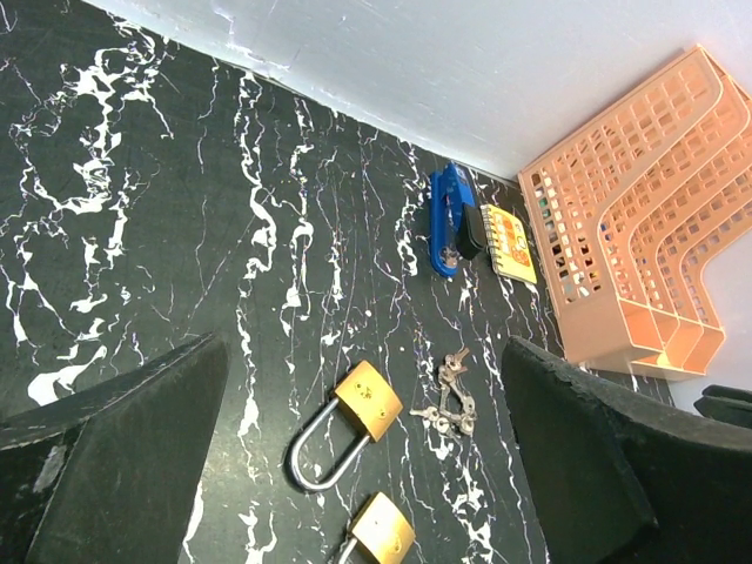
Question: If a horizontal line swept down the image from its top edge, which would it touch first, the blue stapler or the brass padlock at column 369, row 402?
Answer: the blue stapler

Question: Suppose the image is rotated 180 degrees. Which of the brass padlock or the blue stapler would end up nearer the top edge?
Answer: the brass padlock

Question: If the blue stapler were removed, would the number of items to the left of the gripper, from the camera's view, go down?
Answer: no

